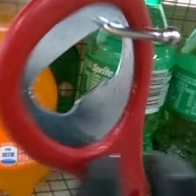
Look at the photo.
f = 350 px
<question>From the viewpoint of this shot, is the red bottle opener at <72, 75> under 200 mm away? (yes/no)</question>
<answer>No</answer>
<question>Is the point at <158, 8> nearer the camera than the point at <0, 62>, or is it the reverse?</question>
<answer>The point at <0, 62></answer>
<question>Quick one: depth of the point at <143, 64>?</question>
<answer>97 mm</answer>
